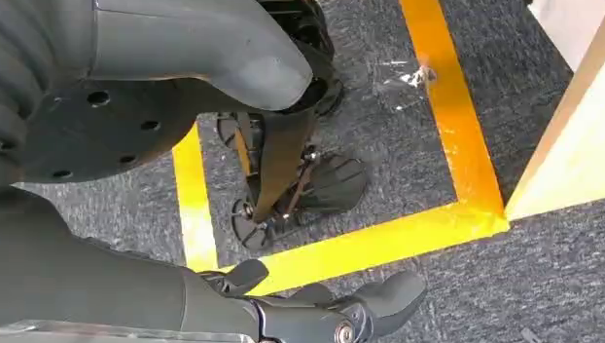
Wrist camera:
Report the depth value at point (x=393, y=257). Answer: about 24.8 in
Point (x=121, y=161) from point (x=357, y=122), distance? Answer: about 20.3 in
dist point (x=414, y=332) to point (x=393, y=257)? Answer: about 4.4 in
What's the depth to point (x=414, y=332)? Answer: about 23.4 in
